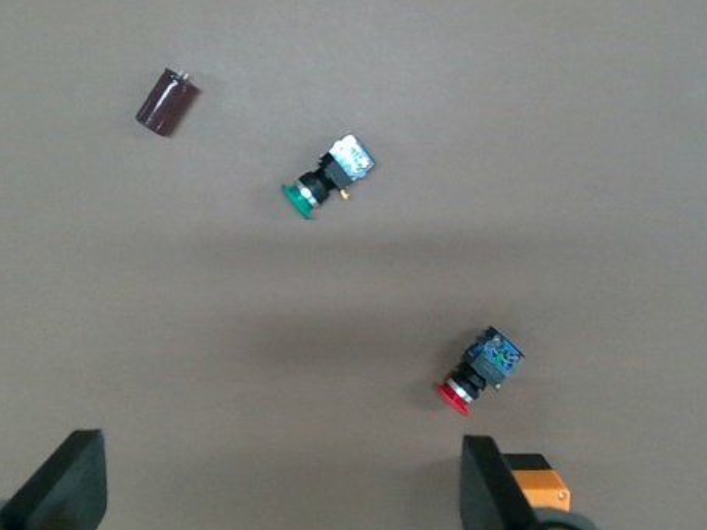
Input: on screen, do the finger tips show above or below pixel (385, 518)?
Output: above
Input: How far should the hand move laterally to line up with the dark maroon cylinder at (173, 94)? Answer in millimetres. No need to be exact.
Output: 115 mm to the left
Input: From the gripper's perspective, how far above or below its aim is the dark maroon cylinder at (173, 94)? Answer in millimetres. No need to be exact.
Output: 129 mm up
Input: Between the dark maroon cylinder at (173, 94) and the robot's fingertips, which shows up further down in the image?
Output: the robot's fingertips
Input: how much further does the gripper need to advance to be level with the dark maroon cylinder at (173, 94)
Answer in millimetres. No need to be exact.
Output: 360 mm
